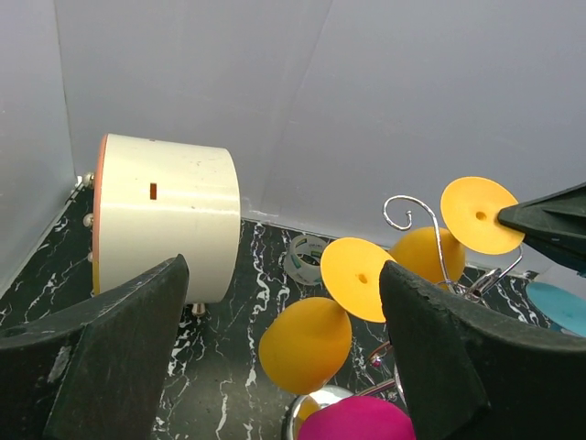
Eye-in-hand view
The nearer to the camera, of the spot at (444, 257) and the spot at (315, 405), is the spot at (444, 257).
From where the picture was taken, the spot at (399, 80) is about 0.647 m away.
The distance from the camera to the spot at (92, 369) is 0.079 m.
